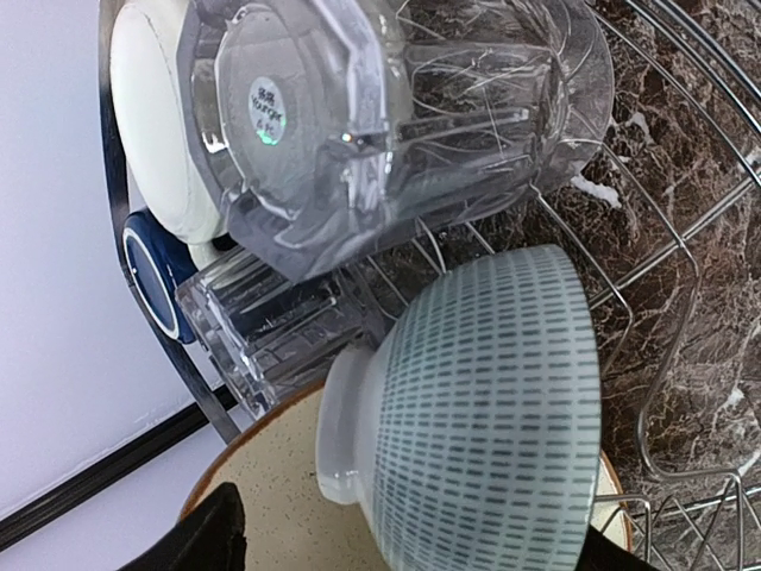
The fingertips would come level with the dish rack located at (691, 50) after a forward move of 4.8 cm.
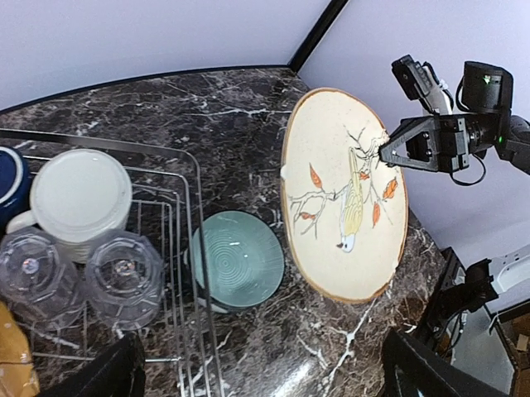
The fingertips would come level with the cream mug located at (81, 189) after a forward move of 14.6 cm.
